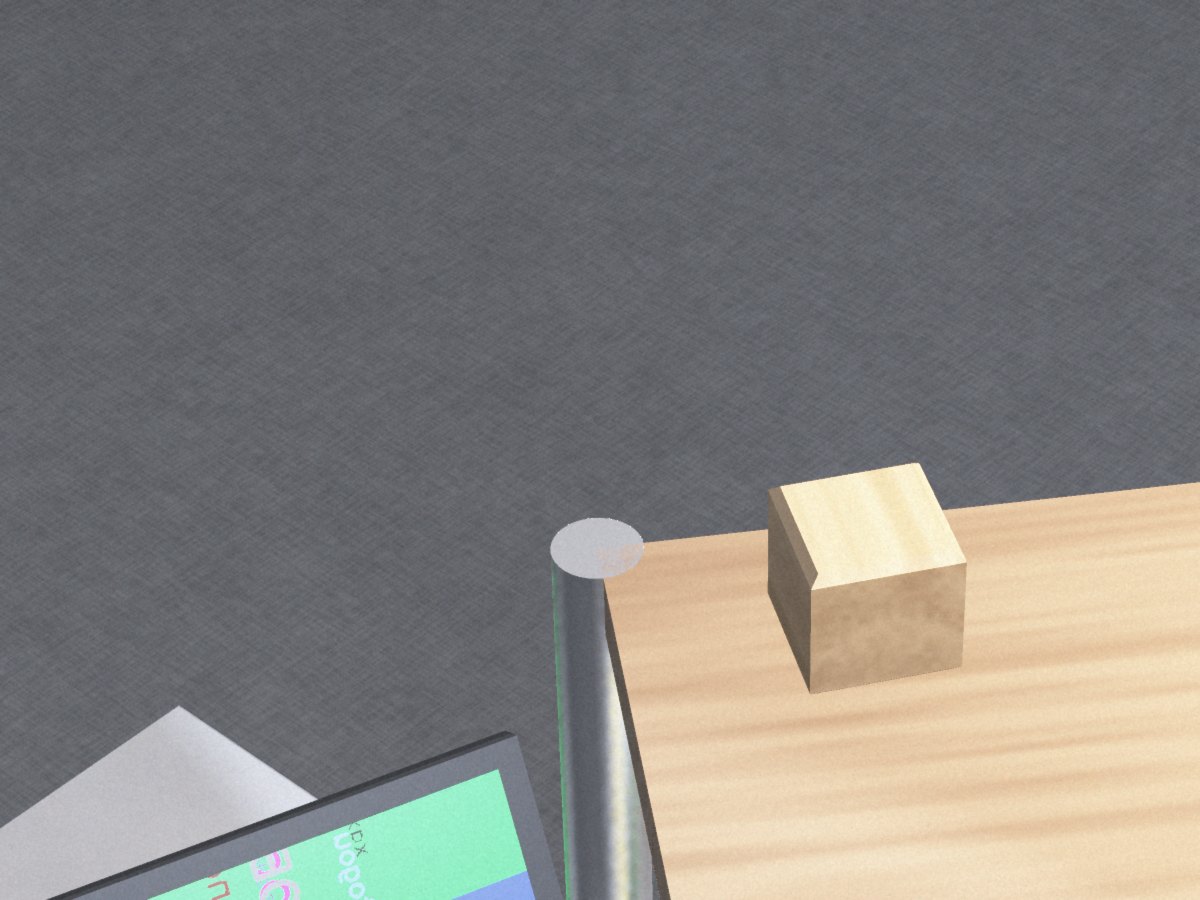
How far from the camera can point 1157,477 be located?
258.1cm

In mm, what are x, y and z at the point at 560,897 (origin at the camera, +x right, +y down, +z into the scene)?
(-12, 140, 1183)

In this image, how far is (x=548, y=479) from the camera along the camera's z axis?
2.60 m

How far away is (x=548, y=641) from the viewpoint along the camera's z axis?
2.47m

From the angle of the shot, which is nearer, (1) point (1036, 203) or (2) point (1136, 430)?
(2) point (1136, 430)

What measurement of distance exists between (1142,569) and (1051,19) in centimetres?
250.2

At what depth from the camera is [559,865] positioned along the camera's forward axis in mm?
2308

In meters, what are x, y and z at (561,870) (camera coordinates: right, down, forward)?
(-0.024, 0.257, 2.305)

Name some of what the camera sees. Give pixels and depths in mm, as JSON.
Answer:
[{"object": "cube", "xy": [866, 578], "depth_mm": 539}]

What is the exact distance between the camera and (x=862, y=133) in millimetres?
2913

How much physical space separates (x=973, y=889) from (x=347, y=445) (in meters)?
2.12

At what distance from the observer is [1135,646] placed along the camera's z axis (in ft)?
1.83

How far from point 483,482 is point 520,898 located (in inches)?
56.10

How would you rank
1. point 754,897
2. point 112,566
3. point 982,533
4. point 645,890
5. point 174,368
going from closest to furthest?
point 754,897 → point 982,533 → point 645,890 → point 112,566 → point 174,368

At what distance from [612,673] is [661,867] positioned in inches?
2.43

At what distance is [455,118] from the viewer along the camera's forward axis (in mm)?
2944

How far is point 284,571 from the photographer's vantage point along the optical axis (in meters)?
2.53
